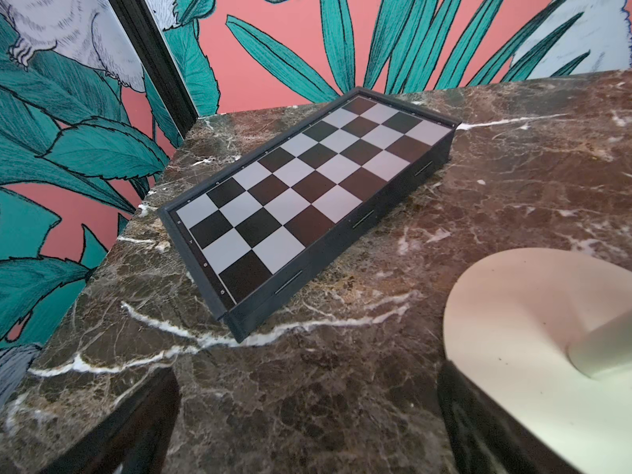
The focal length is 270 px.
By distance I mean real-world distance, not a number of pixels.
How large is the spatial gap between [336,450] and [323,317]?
6.9 cm

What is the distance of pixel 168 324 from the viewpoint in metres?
0.200

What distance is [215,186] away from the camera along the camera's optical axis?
234 millimetres

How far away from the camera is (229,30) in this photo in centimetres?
34.7

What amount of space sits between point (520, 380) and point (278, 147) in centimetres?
23.9

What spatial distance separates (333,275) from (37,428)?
0.711ft

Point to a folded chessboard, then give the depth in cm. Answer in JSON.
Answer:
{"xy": [303, 193], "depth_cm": 21.3}

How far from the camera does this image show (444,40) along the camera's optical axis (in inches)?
13.40

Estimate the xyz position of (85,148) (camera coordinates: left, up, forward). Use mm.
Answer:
(257, 93, 283)

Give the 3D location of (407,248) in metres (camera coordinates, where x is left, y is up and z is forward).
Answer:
(-0.071, -0.008, 0.212)

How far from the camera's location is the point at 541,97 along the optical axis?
306 mm

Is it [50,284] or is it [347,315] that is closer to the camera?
[347,315]

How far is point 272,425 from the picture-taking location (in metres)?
0.153

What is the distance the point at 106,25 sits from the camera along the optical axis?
307mm

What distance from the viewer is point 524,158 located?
25.3 centimetres

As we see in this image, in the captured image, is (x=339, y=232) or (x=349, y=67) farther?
(x=349, y=67)

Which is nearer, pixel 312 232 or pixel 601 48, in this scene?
pixel 312 232

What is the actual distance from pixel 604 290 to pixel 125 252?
1.212 feet
